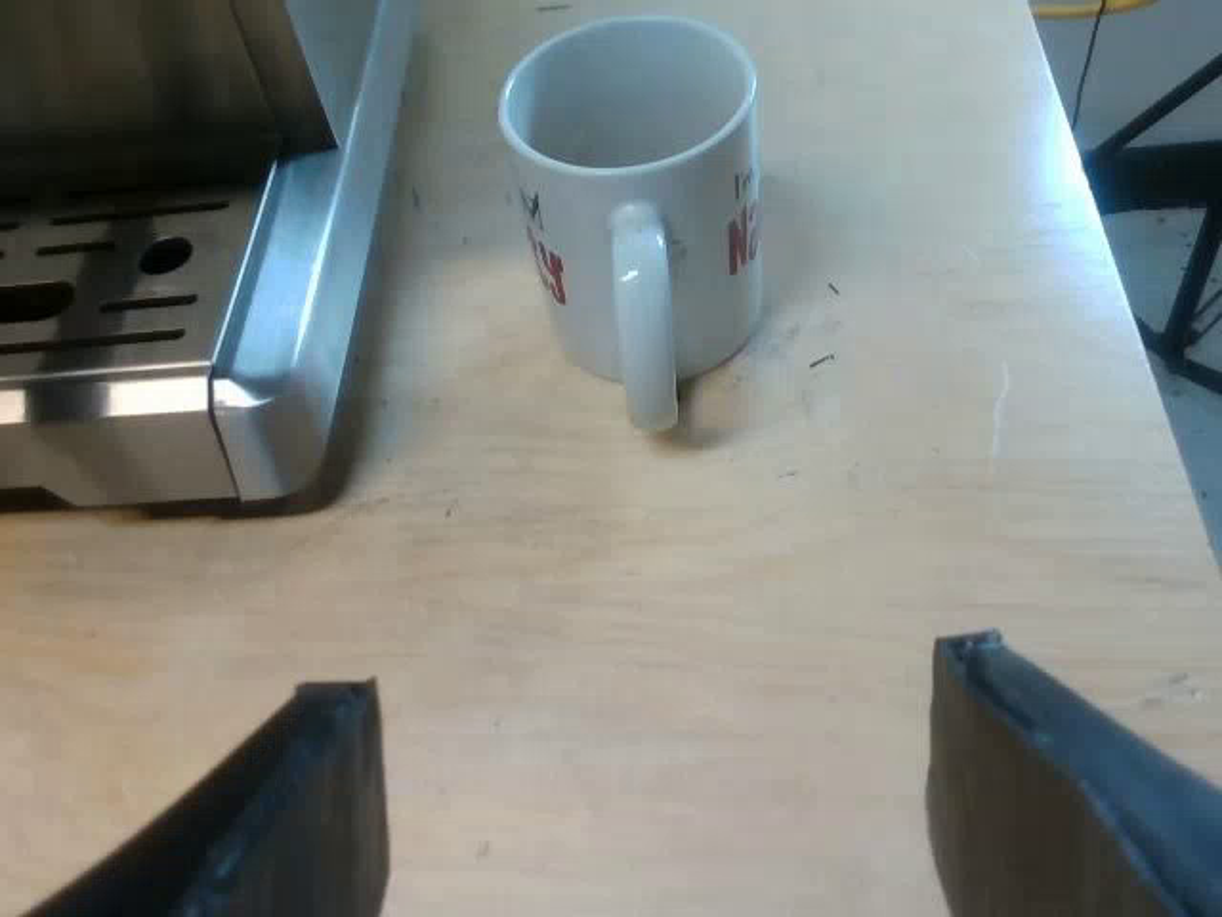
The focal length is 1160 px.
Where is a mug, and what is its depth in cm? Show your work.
Pixel: (707, 287)
Edges: (525, 228), (758, 221)
Size in the image = sqrt((758 - 525)^2 + (228 - 221)^2) = 233 px
Real size: about 7.7 cm
Depth = focal length * real size / size in the image = 1160 * 7.7 / 233 = 38.3 cm
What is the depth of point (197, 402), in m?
0.362
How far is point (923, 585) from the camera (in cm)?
35.6
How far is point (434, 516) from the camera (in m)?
0.393
